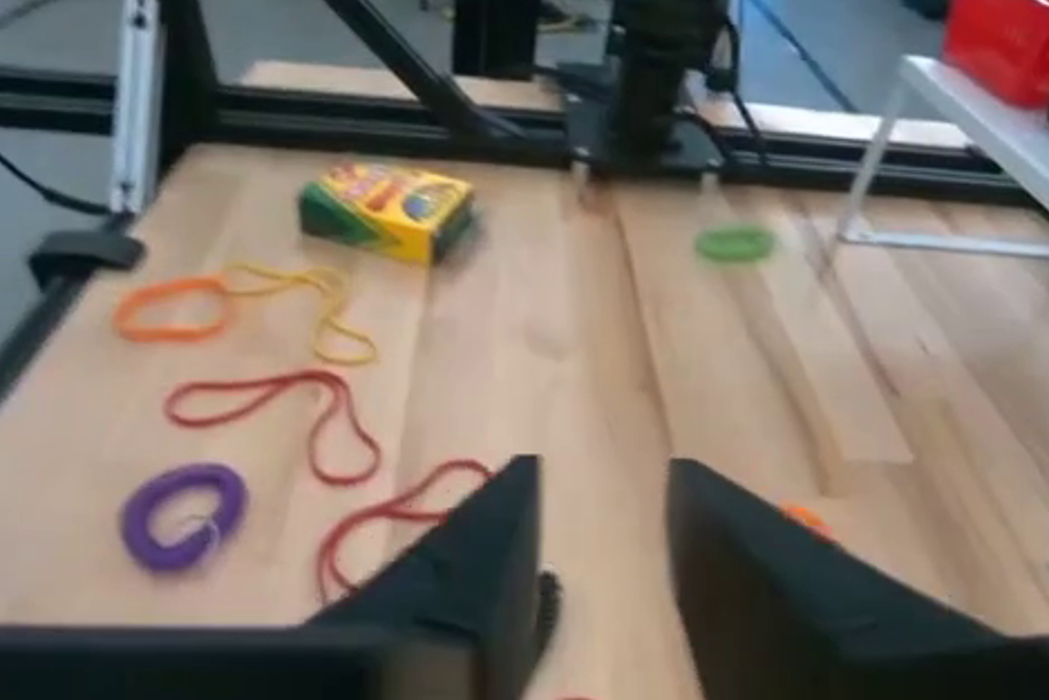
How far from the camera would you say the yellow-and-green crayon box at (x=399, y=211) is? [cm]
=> 47.3 centimeters
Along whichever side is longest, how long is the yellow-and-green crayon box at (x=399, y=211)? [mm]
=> 109 millimeters
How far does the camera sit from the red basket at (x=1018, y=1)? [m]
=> 0.416 meters
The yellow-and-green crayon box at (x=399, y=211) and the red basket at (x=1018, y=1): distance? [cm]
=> 39.1 centimeters
